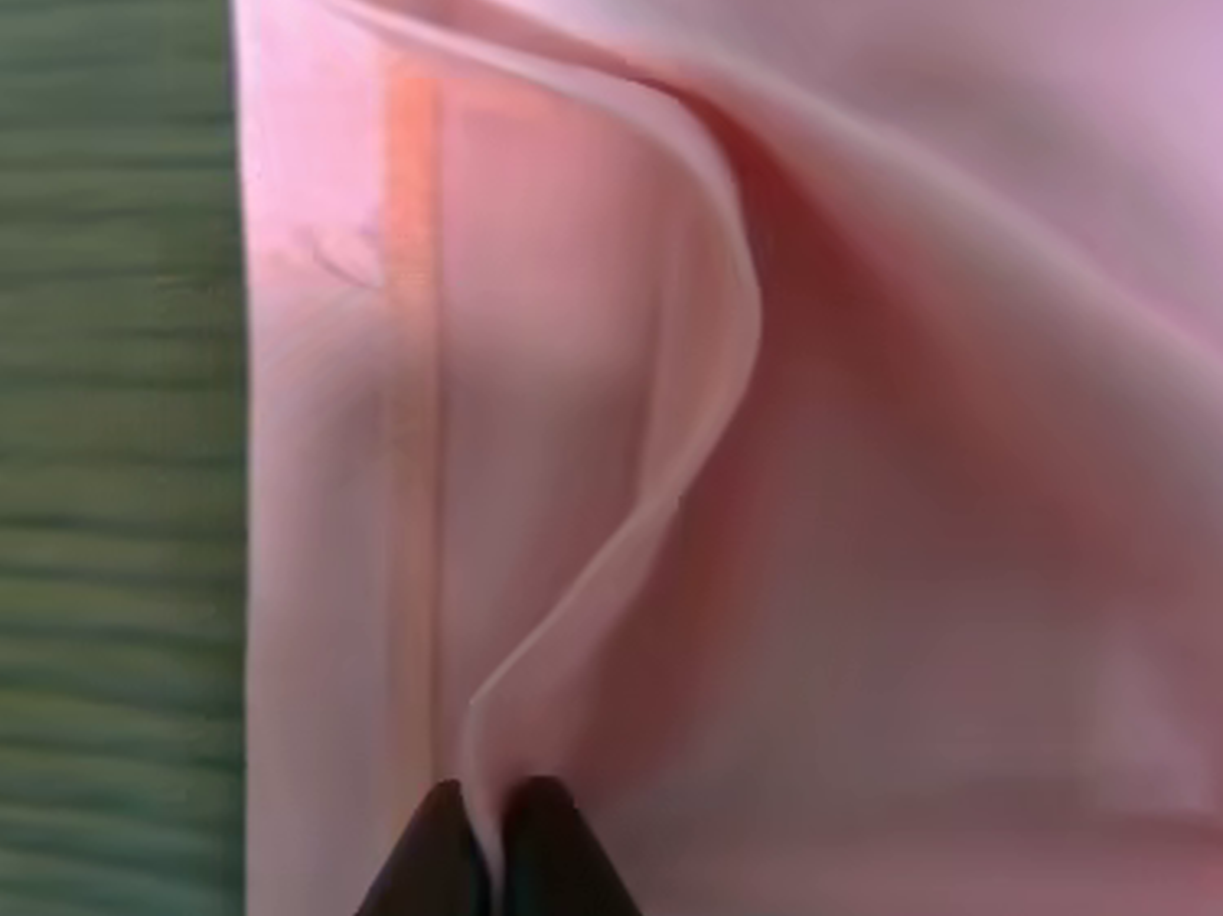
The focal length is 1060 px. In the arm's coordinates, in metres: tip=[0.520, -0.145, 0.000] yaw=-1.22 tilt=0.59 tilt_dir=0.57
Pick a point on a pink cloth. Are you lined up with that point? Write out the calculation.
Pink cloth: at (878, 226)
Spot straight below the gripper: (474, 822)
Gap right in the image ~ 0.037 m
Gap up in the image ~ 0.055 m
Image right, in the arm's axes = (cos(yaw), sin(yaw)) = (cos(-1.22), sin(-1.22)) = (0.344, -0.939)
Image up, in the arm's axes = (-sin(yaw), cos(yaw)) = (0.939, 0.344)
Move = gap right * image right + gap up * image up = 0.037 * (0.344, -0.939) + 0.055 * (0.939, 0.344) = (0.064, -0.016) m
Goal = tip + move = (0.520, -0.145) + (0.064, -0.016) = (0.584, -0.161) m
Distance to move = sqrt(0.064**2 + (-0.016)**2) = 0.066 m
Lined up (within 0.02 m)? 0.066 >= 0.02, so no
